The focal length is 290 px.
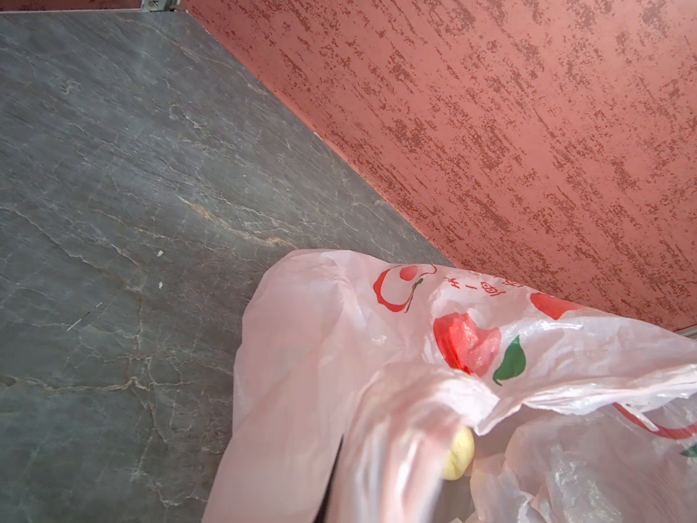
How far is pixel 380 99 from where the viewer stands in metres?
0.51

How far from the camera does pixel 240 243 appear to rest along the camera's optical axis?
32.3cm

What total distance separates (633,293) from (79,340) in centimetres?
90.3

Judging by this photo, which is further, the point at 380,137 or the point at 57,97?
the point at 380,137

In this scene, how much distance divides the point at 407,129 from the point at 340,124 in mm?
127

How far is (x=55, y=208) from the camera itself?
0.24m

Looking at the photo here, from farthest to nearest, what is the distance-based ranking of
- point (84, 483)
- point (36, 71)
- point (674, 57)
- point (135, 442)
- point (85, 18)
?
point (674, 57) > point (85, 18) > point (36, 71) > point (135, 442) > point (84, 483)

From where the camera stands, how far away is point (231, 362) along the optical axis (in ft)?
0.84

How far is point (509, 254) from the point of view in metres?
0.62

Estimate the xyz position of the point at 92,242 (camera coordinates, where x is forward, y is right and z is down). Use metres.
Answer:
(0.240, -0.198, -0.014)

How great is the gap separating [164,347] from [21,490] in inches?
3.61

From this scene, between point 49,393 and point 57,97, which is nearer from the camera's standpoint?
point 49,393

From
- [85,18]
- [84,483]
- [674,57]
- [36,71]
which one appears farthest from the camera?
[674,57]

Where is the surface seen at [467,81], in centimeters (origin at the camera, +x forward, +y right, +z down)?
(46.0, 19.1, -26.9)

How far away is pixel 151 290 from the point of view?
0.25 m

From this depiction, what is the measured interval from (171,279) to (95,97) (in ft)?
0.65

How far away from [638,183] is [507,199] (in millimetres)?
209

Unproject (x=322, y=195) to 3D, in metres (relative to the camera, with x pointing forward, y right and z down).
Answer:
(0.460, -0.040, -0.095)

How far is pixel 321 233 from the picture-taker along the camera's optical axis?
0.41 meters

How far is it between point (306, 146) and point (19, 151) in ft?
1.11

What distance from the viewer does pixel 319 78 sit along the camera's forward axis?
51.5 cm

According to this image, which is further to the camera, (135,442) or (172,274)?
(172,274)

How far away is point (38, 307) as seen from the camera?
0.20m
